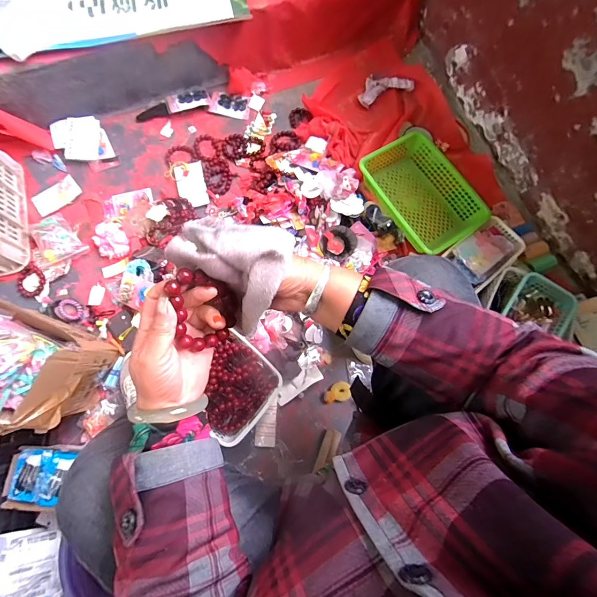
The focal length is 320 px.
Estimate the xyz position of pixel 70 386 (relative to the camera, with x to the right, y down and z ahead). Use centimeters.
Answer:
(-44.1, 16.9, 60.6)

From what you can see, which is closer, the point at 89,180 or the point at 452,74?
the point at 89,180

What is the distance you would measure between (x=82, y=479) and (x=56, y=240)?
72.2cm

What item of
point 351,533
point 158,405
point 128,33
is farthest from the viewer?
point 128,33

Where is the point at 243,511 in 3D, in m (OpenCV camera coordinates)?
(-0.067, 0.255, 0.387)

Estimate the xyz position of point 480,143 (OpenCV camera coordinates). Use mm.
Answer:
(595, -509, 1054)

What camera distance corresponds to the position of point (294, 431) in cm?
78.1

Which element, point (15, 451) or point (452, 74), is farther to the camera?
point (452, 74)

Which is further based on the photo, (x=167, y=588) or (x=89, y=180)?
(x=89, y=180)

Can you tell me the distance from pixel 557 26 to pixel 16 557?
160.2cm

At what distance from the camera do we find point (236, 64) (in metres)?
0.974

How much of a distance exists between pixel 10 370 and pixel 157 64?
87.4 centimetres

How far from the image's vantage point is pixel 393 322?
313mm

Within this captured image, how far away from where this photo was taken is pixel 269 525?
389mm

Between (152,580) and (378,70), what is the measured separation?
1.361 metres

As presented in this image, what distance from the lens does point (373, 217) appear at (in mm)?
857

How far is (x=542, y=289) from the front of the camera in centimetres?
77.8

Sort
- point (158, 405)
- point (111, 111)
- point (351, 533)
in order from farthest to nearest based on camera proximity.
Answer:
point (111, 111), point (158, 405), point (351, 533)

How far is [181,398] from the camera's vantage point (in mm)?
308

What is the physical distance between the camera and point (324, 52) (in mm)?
1048

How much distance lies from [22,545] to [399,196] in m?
1.203

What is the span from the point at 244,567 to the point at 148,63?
1.137 meters

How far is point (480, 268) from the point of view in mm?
849
